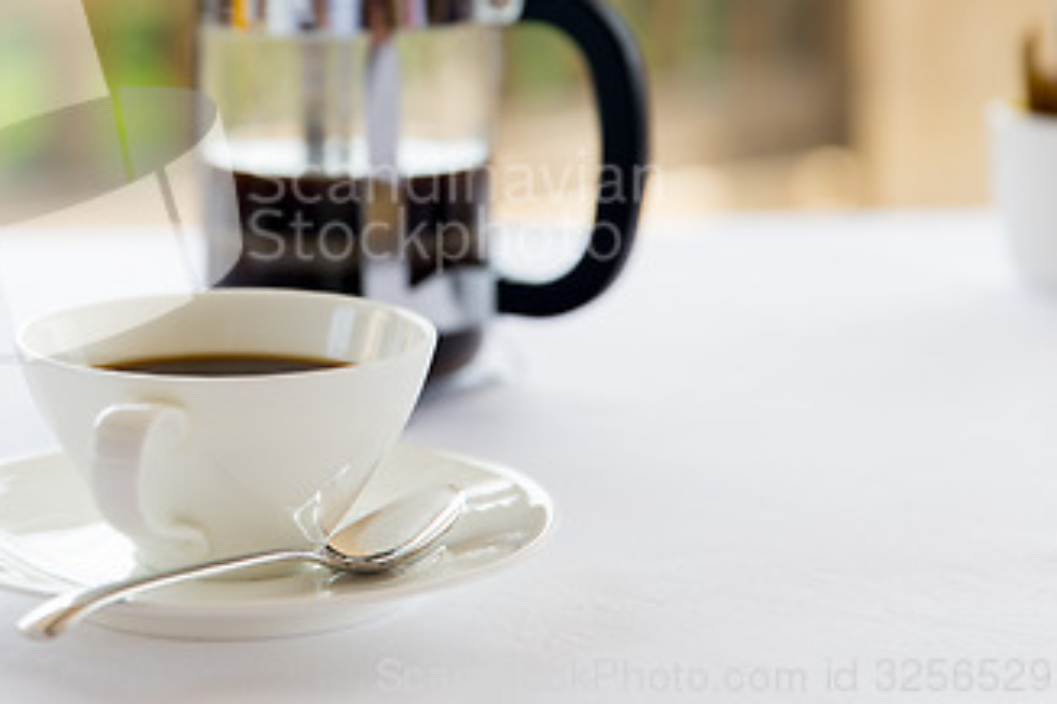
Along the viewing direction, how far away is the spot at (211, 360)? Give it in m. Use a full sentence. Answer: Seen from the camera, the spot at (211, 360) lies at a depth of 0.892 m.
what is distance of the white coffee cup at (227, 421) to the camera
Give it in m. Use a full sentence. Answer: The range from the camera to the white coffee cup at (227, 421) is 0.815 m.
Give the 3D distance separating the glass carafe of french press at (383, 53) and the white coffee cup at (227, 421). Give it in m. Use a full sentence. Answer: The distance from the glass carafe of french press at (383, 53) to the white coffee cup at (227, 421) is 0.252 m.
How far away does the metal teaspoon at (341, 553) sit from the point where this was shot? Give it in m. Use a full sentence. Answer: The camera is separated from the metal teaspoon at (341, 553) by 0.823 m.
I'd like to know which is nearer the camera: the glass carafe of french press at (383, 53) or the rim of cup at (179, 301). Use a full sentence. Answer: Of the glass carafe of french press at (383, 53) and the rim of cup at (179, 301), the shallower in depth is the rim of cup.
